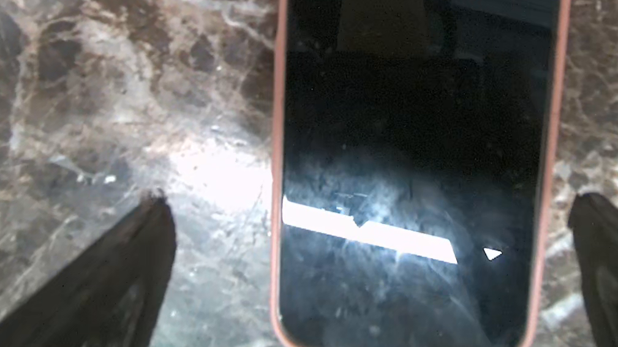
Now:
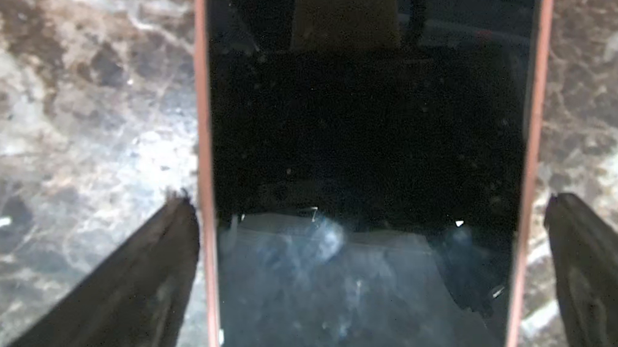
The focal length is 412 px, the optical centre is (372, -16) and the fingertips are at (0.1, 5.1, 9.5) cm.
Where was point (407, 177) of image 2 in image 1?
[442, 161]
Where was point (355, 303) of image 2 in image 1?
[394, 270]
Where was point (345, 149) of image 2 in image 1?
[391, 133]
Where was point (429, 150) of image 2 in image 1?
[460, 139]
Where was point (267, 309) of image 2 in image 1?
[319, 268]
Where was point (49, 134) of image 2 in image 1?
[153, 107]
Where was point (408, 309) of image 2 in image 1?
[440, 281]
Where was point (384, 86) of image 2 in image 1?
[424, 82]
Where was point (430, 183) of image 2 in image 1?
[462, 168]
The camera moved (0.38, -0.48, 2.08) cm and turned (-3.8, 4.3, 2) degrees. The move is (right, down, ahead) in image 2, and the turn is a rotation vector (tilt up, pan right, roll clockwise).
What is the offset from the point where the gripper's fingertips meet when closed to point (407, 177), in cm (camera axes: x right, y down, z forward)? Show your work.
Same point in image 1: (442, 161)
Lens distortion: small
Corrected for the turn = (442, 161) rotated by (3.8, -4.3, -2) degrees = (415, 126)
Shift in y = 126 - 177 = -51 px
Pixels from centre = 126 - (-16) = 142 px
Depth = (focal length × move down - pixels from centre × move ahead) / shift = (412 × (-0.48) - 142 × 2.08) / (-51) = (-197.76 - 295.36) / (-51) = -493.12 / (-51) = 9.7 cm
Right of the camera ≈ 0.8 cm
Down from the camera ≈ 4.2 cm
Offset = (right, down, depth) - fingertips = (0.8, 4.2, 9.7) - (0.1, 5.1, 9.5) = (0.7, -0.9, 0.2) cm
Would closing now pinch that exact spot? maybe
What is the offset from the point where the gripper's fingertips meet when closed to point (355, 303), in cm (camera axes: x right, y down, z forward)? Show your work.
Same point in image 1: (394, 270)
Lens distortion: small
Corrected for the turn = (394, 270) rotated by (3.8, -4.3, -2) degrees = (372, 230)
Shift in y = 230 - 303 = -73 px
Pixels from centre = 230 - (-16) = 246 px
Depth = (focal length × move down - pixels from centre × move ahead) / shift = (412 × (-0.48) - 246 × 2.08) / (-73) = (-197.76 - 511.68) / (-73) = -709.44 / (-73) = 9.7 cm
Right of the camera ≈ -0.4 cm
Down from the camera ≈ 7.1 cm
Offset = (right, down, depth) - fingertips = (-0.4, 7.1, 9.7) - (0.1, 5.1, 9.5) = (-0.5, 2.0, 0.2) cm
Would closing now pinch that exact spot? no
